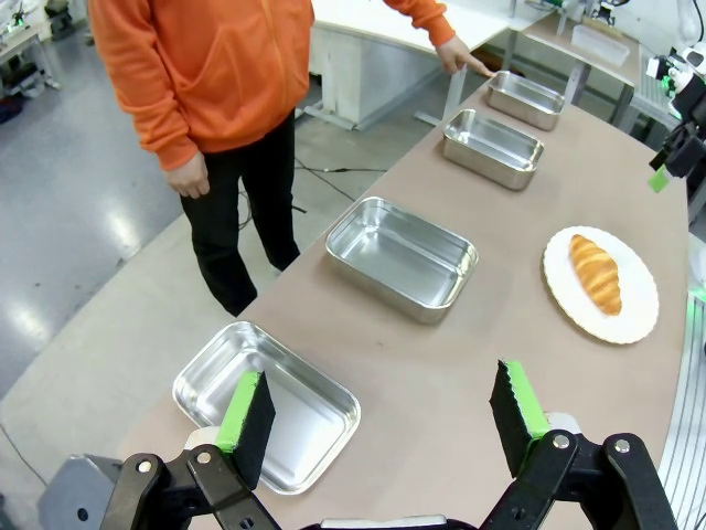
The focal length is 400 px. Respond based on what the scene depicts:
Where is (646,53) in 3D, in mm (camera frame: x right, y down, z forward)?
(1931, -1425, 1820)

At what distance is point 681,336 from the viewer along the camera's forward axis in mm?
501

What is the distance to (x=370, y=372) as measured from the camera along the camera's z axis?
0.47 meters

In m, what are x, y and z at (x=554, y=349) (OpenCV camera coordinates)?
(0.274, 0.107, 0.490)

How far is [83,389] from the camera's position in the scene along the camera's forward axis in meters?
1.28

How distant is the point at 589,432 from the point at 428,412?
21.9 cm

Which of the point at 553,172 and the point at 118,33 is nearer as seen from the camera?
the point at 118,33

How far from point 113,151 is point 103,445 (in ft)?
5.82

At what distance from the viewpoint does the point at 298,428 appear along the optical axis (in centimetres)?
42.3

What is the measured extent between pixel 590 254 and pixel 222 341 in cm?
54.2

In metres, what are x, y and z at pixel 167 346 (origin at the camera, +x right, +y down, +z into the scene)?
(-0.714, 0.289, 1.409)

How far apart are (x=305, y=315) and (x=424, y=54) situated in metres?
2.39

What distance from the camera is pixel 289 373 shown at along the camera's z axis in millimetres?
451

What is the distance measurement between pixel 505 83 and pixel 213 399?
93.7 centimetres

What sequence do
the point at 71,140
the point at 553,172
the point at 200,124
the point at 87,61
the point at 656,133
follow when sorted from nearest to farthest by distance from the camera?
the point at 200,124 → the point at 553,172 → the point at 656,133 → the point at 71,140 → the point at 87,61

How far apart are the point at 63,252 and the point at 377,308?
1.87 metres

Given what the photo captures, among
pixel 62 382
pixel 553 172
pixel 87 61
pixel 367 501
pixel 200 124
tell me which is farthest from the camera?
pixel 87 61

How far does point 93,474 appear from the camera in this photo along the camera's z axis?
2.346ft

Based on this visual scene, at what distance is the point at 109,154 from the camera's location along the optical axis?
210.3cm

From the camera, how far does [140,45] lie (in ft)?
1.57

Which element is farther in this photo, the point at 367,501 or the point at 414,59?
the point at 414,59

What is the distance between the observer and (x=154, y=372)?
1.35 m

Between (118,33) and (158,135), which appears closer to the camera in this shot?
(118,33)
